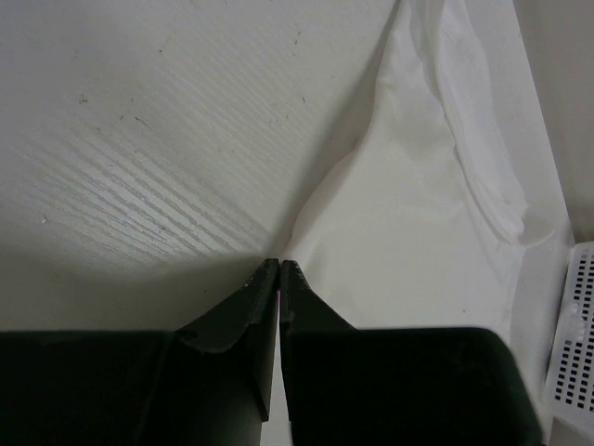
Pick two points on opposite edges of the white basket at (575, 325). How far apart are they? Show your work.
Physical size ~ 24.9 cm
Edges: (568, 262), (568, 426)
Size in the image = 426 - 262 = 164 px
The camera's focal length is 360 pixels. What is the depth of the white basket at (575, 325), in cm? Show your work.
Distance = focal length * physical size / size in the image = 360 * 24.9 / 164 = 54.7 cm
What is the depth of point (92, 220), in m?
0.106
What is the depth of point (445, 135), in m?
0.257
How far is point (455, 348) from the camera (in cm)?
3.2
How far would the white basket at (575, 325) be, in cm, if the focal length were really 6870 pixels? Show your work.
Distance = focal length * physical size / size in the image = 6870 * 24.9 / 164 = 1043.1 cm
